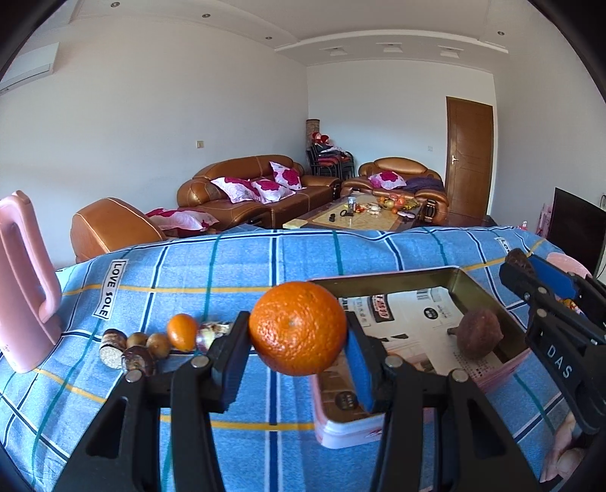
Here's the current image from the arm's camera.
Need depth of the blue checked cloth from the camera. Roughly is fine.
~27cm.
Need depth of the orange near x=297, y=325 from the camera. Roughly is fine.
~9cm.
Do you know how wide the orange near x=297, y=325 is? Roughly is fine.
~4cm.
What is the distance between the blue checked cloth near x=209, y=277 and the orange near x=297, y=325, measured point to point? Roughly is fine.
~20cm.
